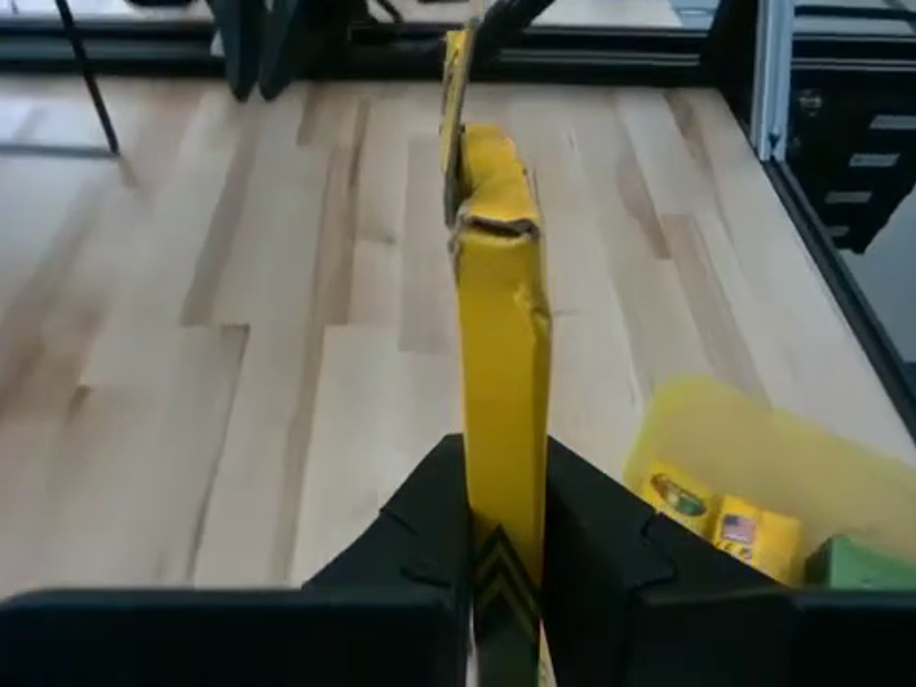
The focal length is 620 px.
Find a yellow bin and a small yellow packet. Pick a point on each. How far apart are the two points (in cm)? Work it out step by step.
Yellow bin: at (768, 458), depth ≈ 27.2 cm
Small yellow packet: at (754, 533), depth ≈ 27.0 cm
Offset across the image ≈ 3.3 cm
Depth offset = 27.2 − 27.0 = 0.2 cm
Straight-line distance = √(offset across the image² + depth offset²) = √(3.3² + 0.2²) = 3.3 cm
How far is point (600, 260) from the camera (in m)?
0.407
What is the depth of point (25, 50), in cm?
52.7
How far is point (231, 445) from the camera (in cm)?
31.4
